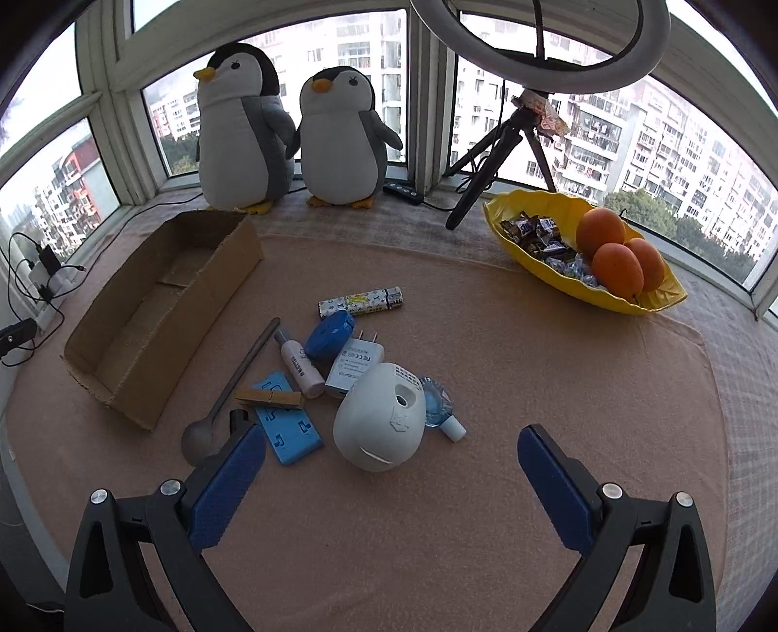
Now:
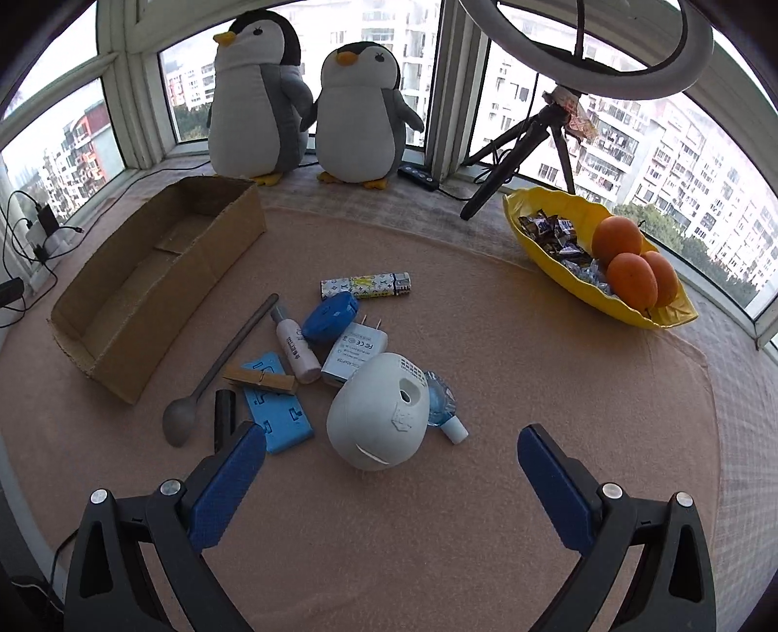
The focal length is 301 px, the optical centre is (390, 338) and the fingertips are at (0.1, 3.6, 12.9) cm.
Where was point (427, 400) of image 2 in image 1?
[423, 402]
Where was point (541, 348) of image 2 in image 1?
[531, 345]
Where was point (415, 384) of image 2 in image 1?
[411, 388]
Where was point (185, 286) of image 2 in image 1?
[192, 317]
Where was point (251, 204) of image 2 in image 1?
[246, 234]
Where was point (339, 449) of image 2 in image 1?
[345, 453]
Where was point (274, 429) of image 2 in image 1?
[286, 441]
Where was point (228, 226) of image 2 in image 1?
[227, 258]
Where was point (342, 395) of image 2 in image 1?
[344, 404]
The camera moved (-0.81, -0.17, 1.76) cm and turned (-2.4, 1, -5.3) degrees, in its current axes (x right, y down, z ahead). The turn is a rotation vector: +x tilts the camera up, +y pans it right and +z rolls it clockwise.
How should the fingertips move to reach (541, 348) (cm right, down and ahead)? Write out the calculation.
Match in image 1: (531, 345)
Lens distortion: too large to triangulate
Depth by eye ≈ 25.0 cm
Right of the camera ≈ 13.8 cm
Down from the camera ≈ 0.9 cm
Offset = (right, down, depth) − fingertips = (13.8, 0.9, 25.0) − (0.1, 3.6, 12.9) = (13.7, -2.7, 12.1) cm
Between the fingers? no
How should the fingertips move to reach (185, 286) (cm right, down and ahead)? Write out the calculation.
Match in image 1: (192, 317)
Lens distortion: too large to triangulate
Depth by eye ≈ 22.1 cm
Right of the camera ≈ -18.4 cm
Down from the camera ≈ -4.7 cm
Offset = (right, down, depth) − fingertips = (-18.4, -4.7, 22.1) − (0.1, 3.6, 12.9) = (-18.5, -8.3, 9.2) cm
Between the fingers? no
